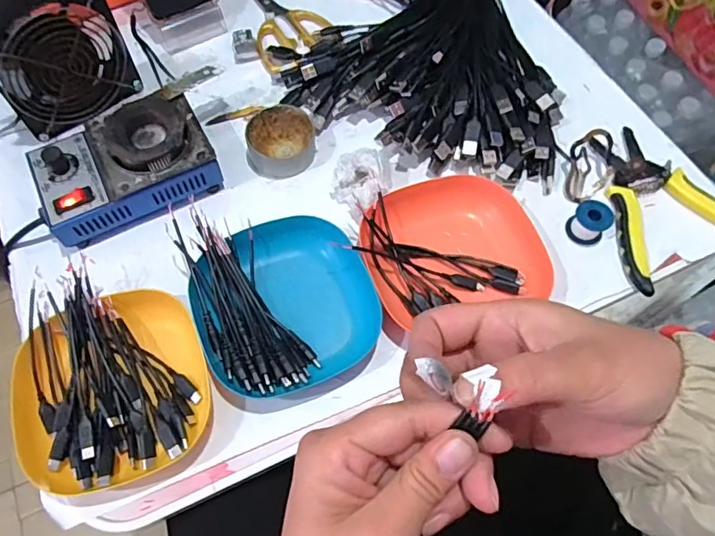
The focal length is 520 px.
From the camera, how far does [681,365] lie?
24.2 centimetres

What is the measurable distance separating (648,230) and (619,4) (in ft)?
2.420

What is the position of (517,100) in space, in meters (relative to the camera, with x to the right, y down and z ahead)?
(0.140, -0.147, 0.473)

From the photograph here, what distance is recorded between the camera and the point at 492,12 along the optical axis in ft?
1.840

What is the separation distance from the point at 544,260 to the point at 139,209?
13.46 inches

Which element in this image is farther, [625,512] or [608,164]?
[608,164]

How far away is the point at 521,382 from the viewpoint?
21.9cm

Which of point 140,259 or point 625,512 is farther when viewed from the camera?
point 140,259

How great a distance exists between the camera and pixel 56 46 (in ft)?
1.455

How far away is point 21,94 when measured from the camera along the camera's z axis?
17.91 inches

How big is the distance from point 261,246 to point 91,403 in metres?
0.177

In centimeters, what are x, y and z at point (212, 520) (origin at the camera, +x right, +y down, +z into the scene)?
(-11.4, 19.9, 39.9)

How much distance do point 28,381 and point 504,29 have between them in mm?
548

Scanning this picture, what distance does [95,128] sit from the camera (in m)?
0.452

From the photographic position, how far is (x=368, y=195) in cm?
43.8

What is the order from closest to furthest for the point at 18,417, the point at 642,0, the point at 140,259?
the point at 18,417
the point at 140,259
the point at 642,0

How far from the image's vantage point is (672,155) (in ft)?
1.636

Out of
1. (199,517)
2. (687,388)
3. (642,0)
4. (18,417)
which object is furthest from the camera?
(642,0)

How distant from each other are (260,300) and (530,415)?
22.3cm

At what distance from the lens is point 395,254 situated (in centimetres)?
43.5

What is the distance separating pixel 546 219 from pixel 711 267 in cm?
45.8

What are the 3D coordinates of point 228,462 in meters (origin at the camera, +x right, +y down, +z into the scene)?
(-0.094, 0.142, 0.373)

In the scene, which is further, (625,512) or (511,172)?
(511,172)
